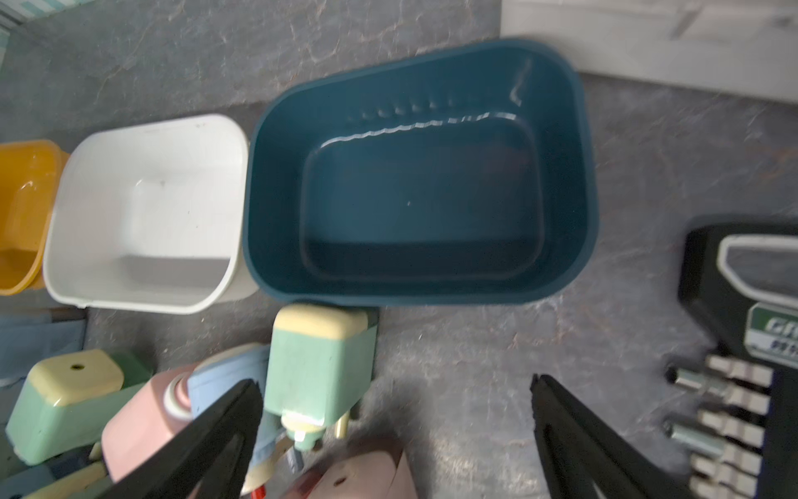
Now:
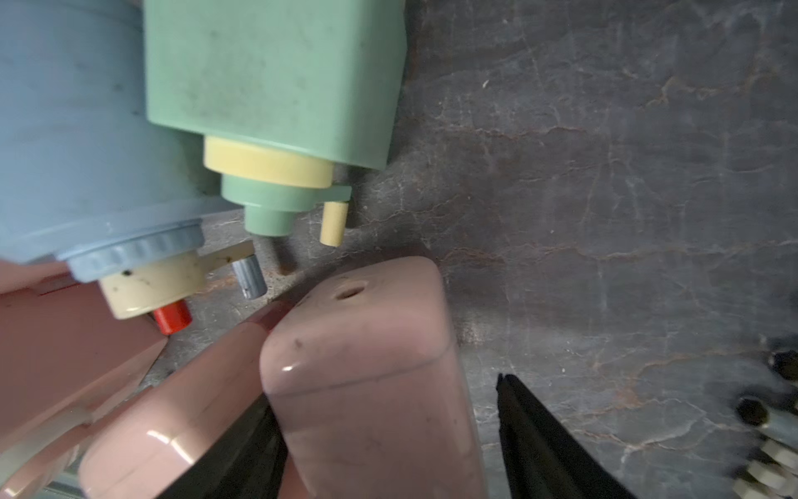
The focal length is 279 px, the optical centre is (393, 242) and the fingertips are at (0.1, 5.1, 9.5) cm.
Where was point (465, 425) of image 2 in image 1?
out of view
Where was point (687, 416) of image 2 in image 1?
out of view
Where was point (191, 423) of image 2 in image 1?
out of view
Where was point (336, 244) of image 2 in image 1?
[342, 437]
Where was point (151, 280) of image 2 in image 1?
[254, 474]
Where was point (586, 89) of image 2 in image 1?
[473, 339]
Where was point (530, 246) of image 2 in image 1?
[459, 434]
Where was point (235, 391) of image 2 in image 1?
out of view
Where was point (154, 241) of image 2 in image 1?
[257, 455]
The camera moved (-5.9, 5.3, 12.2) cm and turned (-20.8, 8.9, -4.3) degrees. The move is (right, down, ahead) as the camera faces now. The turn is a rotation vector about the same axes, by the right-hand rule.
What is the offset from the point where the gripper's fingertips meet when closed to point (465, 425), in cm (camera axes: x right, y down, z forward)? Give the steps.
Same point in image 1: out of view, so can't triangulate
Estimated depth ≈ 7.1 cm
Right of the camera ≈ 1.8 cm
Down from the camera ≈ 4.4 cm
Offset = (right, down, depth) - fingertips = (1.8, 4.4, 7.1) - (0.1, 5.1, 9.5) = (1.7, -0.7, -2.4) cm
Between the fingers? maybe
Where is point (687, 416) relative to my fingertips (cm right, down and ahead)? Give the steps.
Same point in image 1: out of view, so can't triangulate
Estimated depth ≈ 14.1 cm
Right of the camera ≈ 14.9 cm
Down from the camera ≈ 8.3 cm
Offset = (right, down, depth) - fingertips = (14.9, 8.3, 14.1) - (0.1, 5.1, 9.5) = (14.8, 3.2, 4.6) cm
Between the fingers? no
